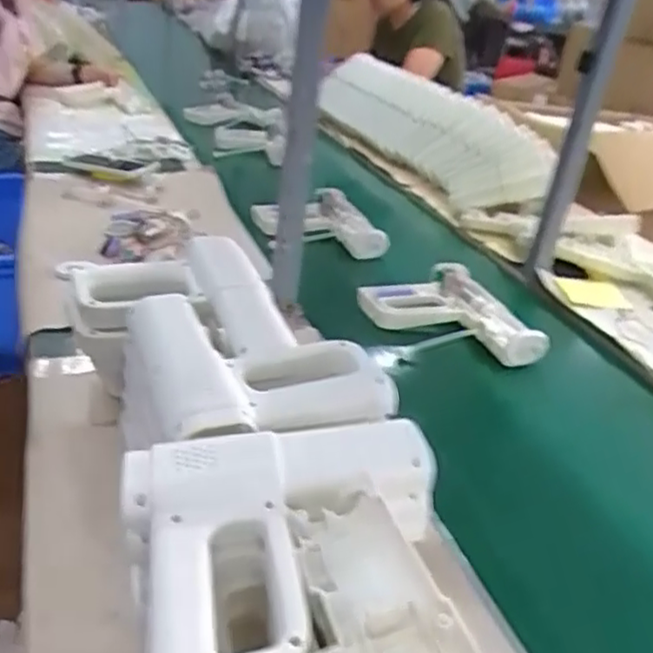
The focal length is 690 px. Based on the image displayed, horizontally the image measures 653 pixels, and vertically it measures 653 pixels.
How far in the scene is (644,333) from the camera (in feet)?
3.31

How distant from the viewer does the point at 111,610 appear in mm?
499

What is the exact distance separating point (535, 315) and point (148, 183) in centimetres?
75.1

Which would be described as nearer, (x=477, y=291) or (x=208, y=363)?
(x=208, y=363)

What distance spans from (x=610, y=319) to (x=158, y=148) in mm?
999

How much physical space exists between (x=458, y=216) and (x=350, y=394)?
830mm

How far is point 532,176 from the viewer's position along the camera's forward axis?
1.25m

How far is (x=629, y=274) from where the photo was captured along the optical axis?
1122 mm

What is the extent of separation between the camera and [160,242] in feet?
3.52

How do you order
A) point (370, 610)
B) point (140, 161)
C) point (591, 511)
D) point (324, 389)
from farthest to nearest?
point (140, 161) > point (591, 511) > point (324, 389) > point (370, 610)

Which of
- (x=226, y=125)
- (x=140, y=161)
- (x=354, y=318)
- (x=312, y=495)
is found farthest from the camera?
(x=226, y=125)

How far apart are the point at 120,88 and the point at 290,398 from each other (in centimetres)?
149.3

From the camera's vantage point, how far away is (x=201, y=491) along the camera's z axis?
43.0 centimetres

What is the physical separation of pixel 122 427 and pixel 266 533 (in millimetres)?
293

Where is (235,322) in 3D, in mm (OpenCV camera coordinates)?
(-93, -4, 707)

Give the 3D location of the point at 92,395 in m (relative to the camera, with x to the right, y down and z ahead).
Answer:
(-0.258, 0.076, 0.757)

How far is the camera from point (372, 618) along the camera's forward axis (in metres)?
0.38

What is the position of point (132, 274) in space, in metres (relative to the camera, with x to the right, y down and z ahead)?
(-0.198, -0.053, 0.701)

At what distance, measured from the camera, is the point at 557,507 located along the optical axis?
84.1 centimetres

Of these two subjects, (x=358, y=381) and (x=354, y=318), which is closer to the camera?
(x=358, y=381)

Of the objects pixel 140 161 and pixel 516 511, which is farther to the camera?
pixel 140 161

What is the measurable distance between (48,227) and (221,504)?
0.96 meters

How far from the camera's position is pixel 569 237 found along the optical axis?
1.14 meters
